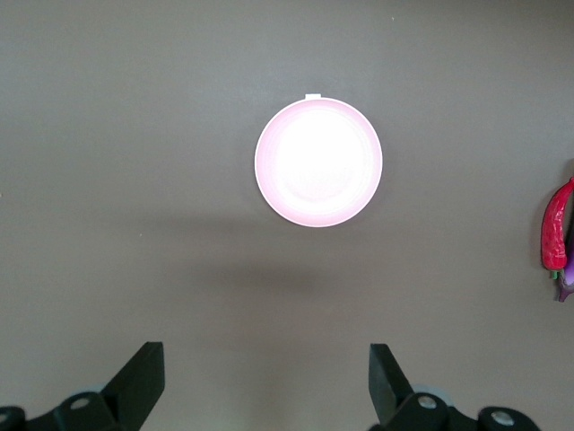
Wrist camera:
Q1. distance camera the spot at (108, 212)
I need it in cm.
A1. 55.9 cm

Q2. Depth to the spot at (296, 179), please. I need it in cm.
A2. 55.4 cm

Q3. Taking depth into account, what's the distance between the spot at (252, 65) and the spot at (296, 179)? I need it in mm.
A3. 184 mm

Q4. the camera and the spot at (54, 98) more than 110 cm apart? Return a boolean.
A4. false

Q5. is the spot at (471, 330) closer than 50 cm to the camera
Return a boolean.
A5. false

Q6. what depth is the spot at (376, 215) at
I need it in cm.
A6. 58.0 cm

